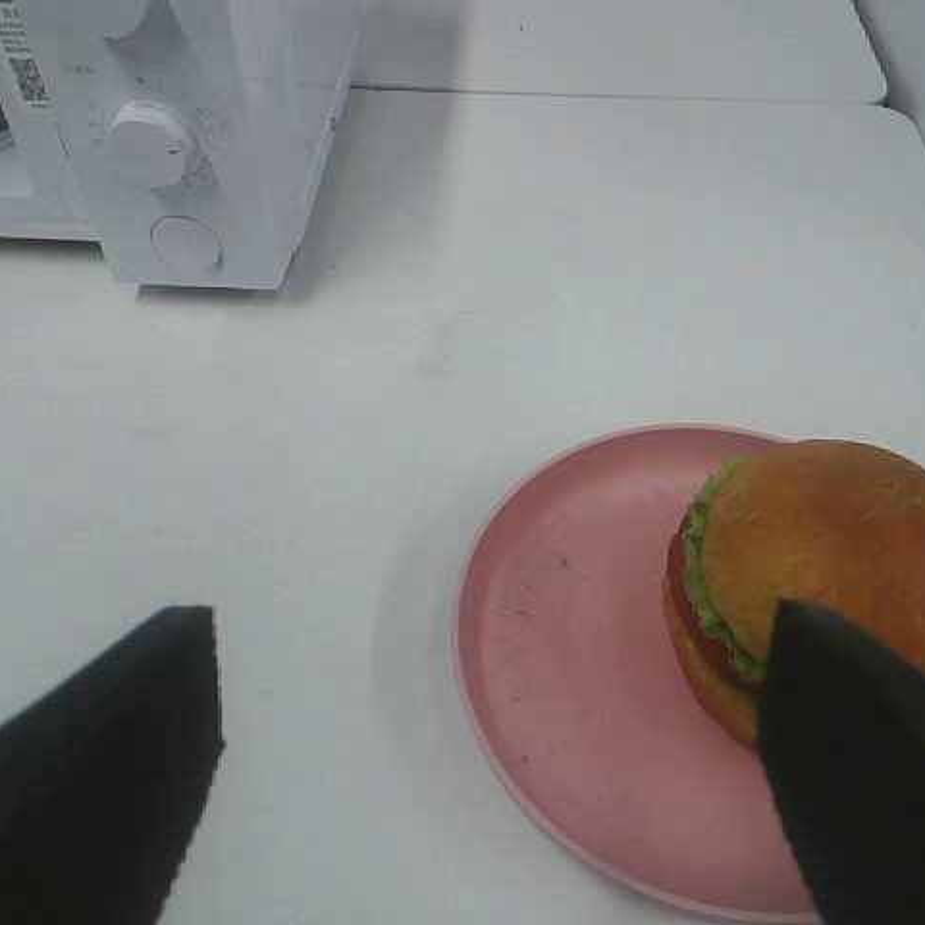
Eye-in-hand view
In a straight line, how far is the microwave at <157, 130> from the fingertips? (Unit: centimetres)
38.8cm.
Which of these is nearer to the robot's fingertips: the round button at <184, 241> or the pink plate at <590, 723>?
The pink plate.
